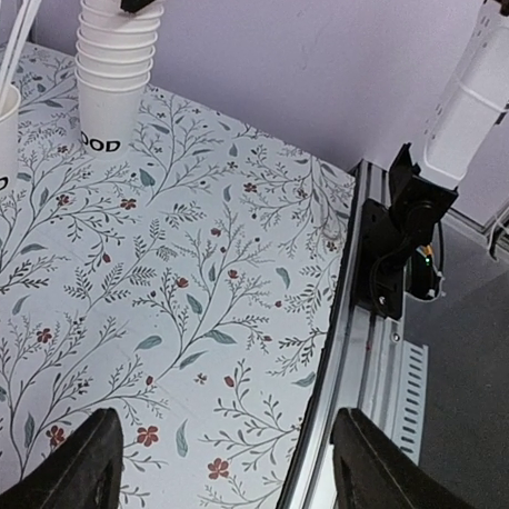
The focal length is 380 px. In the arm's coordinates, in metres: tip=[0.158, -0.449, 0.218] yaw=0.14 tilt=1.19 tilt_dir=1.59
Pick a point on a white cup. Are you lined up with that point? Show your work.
White cup: pixel (108, 111)
Spot straight below the gripper: (149, 479)
Offset right in the image ≈ -0.103 m
Offset up in the image ≈ 0.351 m
Image right, in the arm's axes = (cos(yaw), sin(yaw)) = (cos(0.14), sin(0.14)) = (0.990, 0.140)
Image up, in the arm's axes = (-sin(yaw), cos(yaw)) = (-0.140, 0.990)
Move = offset right × image right + offset up × image up = -0.103 × (0.990, 0.140) + 0.351 × (-0.140, 0.990) = (-0.151, 0.333) m
Target = tip + move = (0.158, -0.449) + (-0.151, 0.333) = (0.007, -0.116) m
Length of the move = √((-0.151)² + 0.333²) = 0.366 m
Lined up (within 0.02 m)? 0.366 ≥ 0.02, so no
